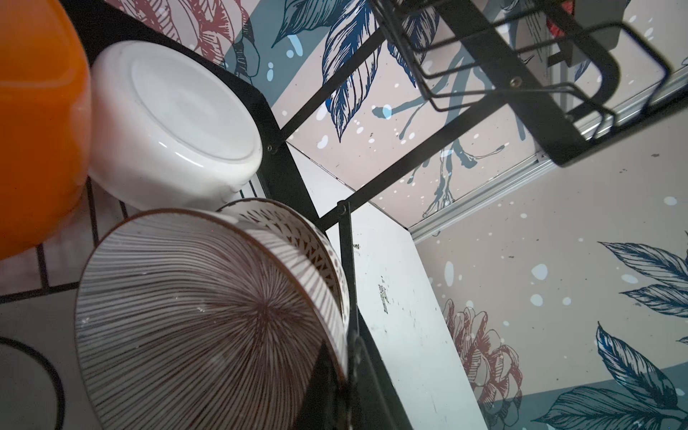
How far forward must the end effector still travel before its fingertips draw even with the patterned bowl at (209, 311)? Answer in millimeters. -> 31 millimeters
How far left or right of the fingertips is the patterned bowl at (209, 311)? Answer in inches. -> left: 2.7 inches
